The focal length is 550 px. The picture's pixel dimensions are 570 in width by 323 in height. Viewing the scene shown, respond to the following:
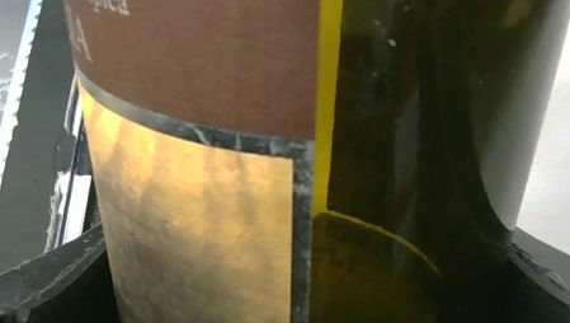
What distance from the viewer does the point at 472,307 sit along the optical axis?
8.7cm

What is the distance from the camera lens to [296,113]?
63 millimetres

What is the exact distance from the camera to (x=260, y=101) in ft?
0.205

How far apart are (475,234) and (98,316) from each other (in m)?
0.065

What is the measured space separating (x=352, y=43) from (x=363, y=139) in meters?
0.012

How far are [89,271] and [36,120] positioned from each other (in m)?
0.313

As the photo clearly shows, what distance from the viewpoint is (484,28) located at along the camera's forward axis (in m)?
0.062

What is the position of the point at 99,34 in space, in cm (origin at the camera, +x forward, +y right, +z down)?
(6.6, -2.2, -1.5)

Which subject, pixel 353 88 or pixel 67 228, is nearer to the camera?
pixel 353 88

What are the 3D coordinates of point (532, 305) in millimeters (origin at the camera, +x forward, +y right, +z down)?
(86, 40, 23)

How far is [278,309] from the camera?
0.248 feet

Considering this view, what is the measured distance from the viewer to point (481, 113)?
0.068m

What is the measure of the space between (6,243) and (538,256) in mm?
337

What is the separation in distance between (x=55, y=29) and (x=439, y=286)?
1.259 feet

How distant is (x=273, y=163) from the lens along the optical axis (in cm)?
6.6

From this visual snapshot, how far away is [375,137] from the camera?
0.066 meters

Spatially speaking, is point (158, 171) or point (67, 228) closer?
point (158, 171)

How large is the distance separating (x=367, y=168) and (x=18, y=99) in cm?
37.6

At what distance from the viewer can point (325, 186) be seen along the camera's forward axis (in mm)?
68

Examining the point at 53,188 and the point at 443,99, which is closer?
the point at 443,99

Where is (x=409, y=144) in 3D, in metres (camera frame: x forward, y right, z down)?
(0.067, 0.015, -0.002)
